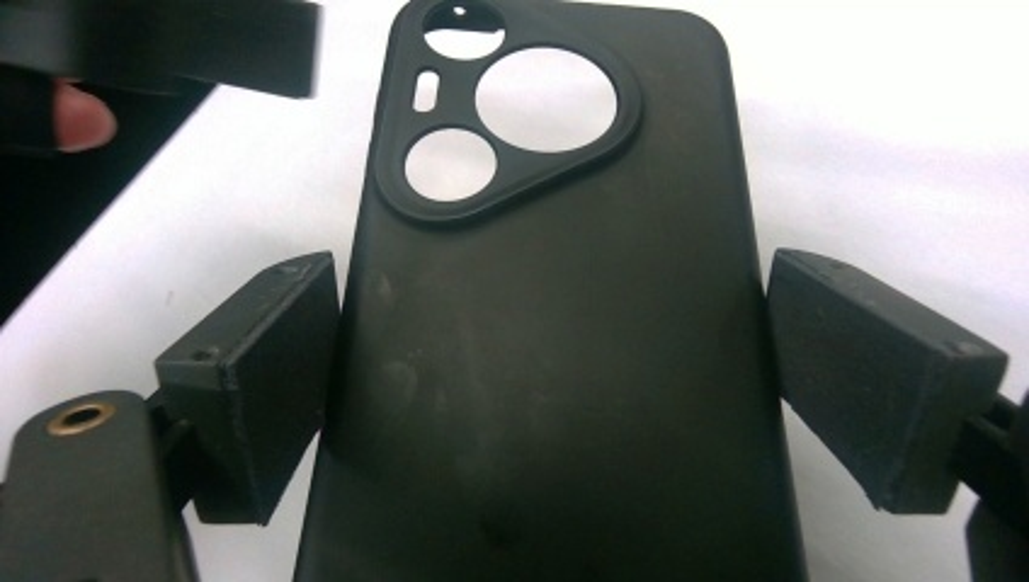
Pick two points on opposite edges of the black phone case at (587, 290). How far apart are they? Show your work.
Real span ≈ 7.1 cm
Edges: (347, 289), (759, 291)
Span in the image = √((759 − 347)² + (291 − 289)²) = 412 px
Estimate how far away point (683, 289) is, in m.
0.09
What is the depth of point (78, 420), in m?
0.07
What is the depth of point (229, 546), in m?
0.18
